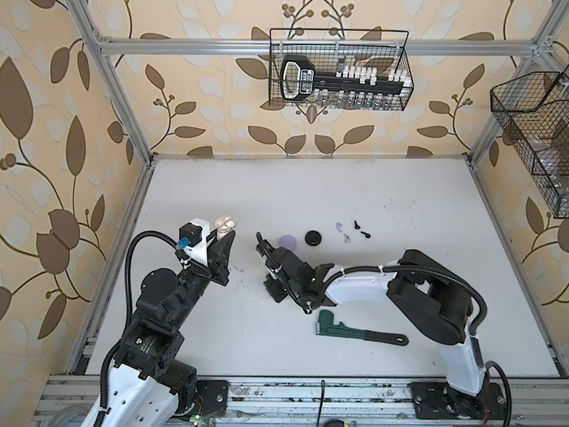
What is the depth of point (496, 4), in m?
0.86
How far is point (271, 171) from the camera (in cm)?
121.5
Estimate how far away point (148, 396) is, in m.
0.53
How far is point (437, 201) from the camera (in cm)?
110.8
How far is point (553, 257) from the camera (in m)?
0.90
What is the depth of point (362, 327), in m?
0.84
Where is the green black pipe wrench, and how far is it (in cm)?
(325, 326), 84.1 cm
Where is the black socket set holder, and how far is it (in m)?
(300, 79), 0.851 m
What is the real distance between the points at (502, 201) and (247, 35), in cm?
95.5
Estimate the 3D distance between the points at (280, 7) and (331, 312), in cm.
77.7
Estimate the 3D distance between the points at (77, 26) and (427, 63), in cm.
94.8
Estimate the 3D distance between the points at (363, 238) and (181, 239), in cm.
60.0
